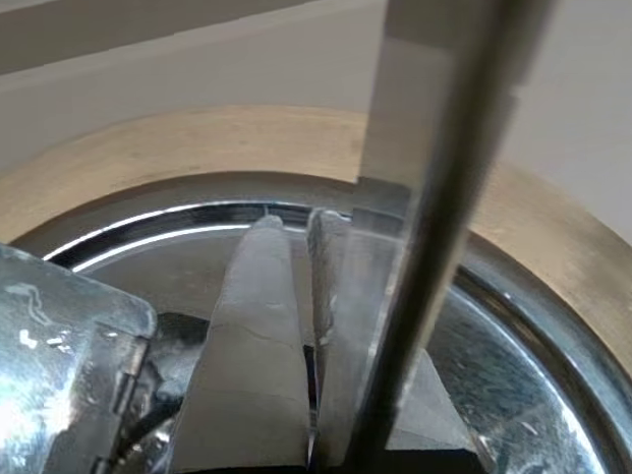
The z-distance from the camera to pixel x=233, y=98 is 24.6 cm.
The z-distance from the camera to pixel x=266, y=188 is 22.0 cm.
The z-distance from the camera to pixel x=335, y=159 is 23.0 cm.
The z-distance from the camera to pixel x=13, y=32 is 22.9 cm.
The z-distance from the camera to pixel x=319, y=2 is 27.0 cm.
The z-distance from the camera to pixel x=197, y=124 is 23.2 cm.
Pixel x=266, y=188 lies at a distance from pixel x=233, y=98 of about 4.6 cm.
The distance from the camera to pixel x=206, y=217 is 21.6 cm.
